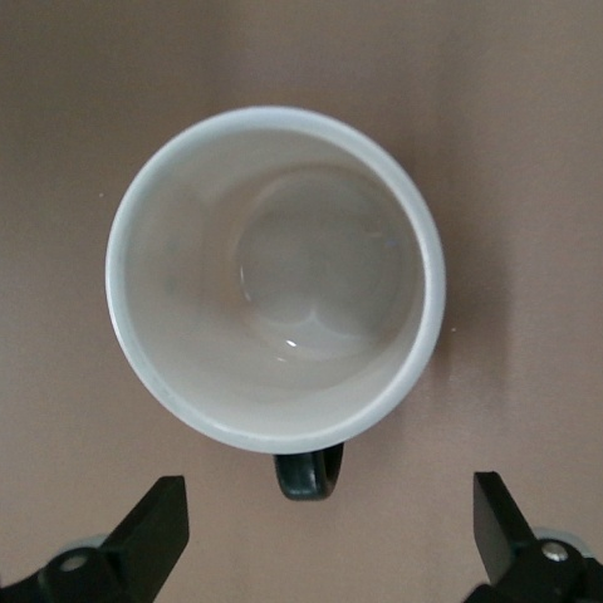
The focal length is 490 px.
[request] Confirm or deny: the cup is wider than 9.6 inches. Answer in JSON.
[reply] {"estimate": false}
